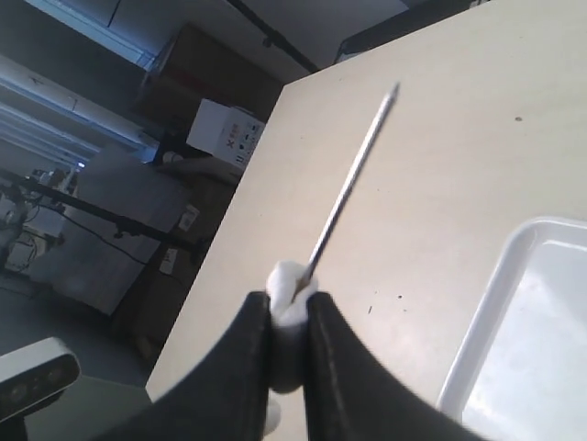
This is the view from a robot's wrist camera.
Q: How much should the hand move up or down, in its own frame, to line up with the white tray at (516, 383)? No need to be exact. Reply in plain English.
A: The up/down move of the end effector in its own frame that lines it up with the white tray at (516, 383) is 165 millimetres down.
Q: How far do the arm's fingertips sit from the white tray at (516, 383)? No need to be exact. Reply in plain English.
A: The straight-line distance between the gripper tips and the white tray is 281 millimetres.
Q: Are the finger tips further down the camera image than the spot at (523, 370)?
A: No.
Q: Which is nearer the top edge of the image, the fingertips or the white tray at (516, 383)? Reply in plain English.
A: The fingertips are closer to the top edge than the white tray at (516, 383).
